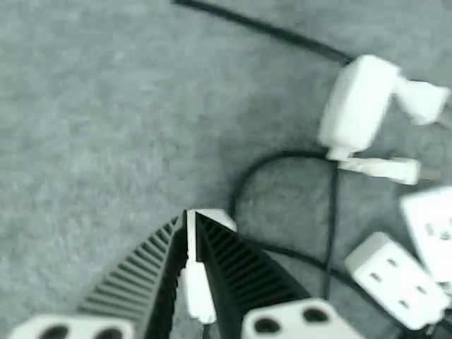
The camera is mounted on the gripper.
the outlet socket @ (394,280) width (real) ... 3.1 centimetres.
sensor-to-outlet socket @ (394,280) distance ... 17.4 centimetres.
